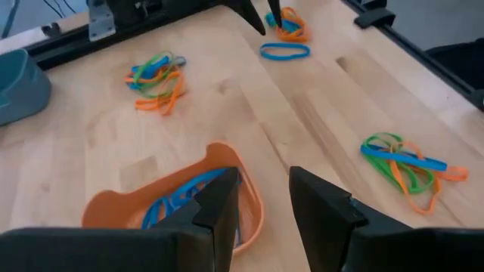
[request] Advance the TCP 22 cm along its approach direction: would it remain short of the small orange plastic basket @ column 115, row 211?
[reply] Nope.
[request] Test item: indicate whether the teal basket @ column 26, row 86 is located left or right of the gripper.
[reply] left
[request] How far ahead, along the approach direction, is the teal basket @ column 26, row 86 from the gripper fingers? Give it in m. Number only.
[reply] 0.27
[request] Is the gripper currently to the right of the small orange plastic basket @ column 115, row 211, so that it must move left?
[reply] Yep.
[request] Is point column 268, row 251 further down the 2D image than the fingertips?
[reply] Yep.
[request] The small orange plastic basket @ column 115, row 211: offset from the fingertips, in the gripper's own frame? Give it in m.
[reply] left: 0.14, down: 0.10, forward: 0.11
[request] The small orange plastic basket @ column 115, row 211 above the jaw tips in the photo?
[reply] Nope.
